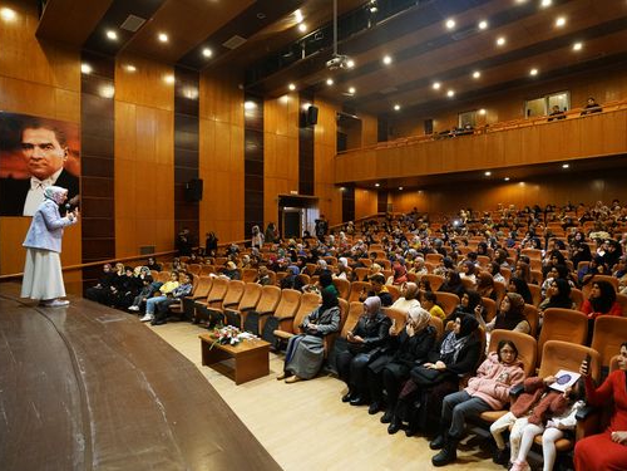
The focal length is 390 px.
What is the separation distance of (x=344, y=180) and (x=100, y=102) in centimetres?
827

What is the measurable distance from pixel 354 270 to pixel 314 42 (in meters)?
6.54

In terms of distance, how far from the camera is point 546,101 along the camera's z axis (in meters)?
13.0

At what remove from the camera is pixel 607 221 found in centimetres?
822

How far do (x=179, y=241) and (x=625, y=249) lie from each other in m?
10.2

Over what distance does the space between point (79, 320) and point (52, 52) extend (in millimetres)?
9482

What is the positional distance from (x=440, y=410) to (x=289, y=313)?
2.68 meters

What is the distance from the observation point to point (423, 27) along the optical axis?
29.5 ft

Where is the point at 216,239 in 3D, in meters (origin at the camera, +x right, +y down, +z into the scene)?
(-2.77, 0.11, 11.63)

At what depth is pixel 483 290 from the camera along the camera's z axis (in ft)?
14.2

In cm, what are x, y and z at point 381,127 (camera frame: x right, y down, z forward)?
(308, -479, 1715)

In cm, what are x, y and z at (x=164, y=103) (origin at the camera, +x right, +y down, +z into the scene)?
(-411, -369, 1136)

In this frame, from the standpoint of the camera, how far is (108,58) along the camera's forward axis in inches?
411

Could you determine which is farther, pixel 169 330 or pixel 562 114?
pixel 562 114

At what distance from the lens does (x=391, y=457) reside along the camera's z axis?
9.02ft

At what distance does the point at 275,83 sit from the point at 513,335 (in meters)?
11.2

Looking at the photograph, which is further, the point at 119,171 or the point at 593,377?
the point at 119,171

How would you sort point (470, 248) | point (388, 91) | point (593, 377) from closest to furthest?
point (593, 377), point (470, 248), point (388, 91)

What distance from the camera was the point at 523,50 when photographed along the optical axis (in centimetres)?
1071

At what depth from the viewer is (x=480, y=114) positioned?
47.7 feet

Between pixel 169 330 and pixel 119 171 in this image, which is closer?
pixel 169 330

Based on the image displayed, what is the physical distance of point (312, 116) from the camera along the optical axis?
46.3 ft

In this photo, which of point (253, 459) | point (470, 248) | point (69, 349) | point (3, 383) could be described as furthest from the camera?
point (470, 248)
